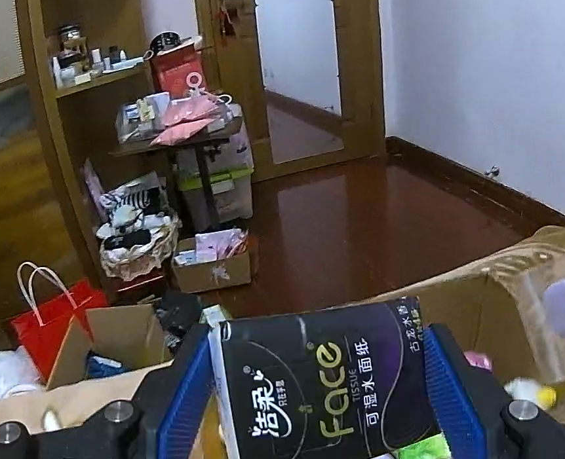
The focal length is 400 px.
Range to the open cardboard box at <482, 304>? About 0.32 m.
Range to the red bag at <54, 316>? About 0.77 m.
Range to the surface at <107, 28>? About 1.18 m.
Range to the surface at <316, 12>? About 1.78 m.
